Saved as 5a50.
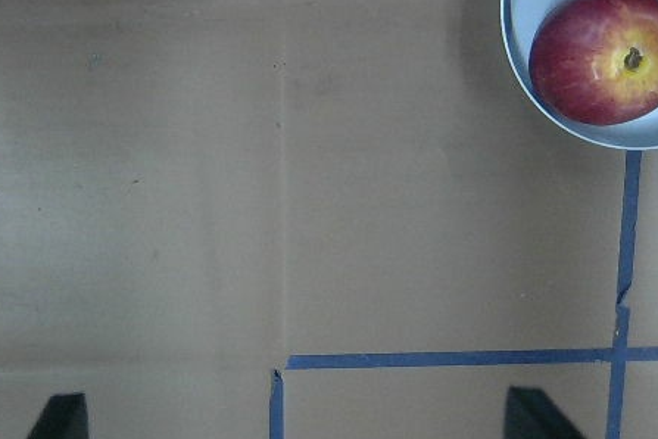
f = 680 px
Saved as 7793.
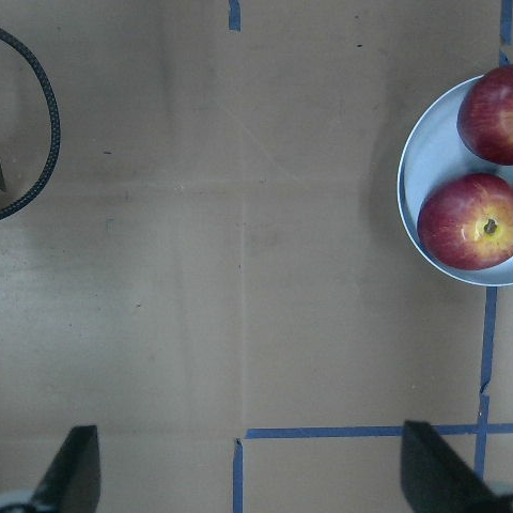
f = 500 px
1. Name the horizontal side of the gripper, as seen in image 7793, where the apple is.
right
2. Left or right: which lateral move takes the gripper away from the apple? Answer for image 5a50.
left
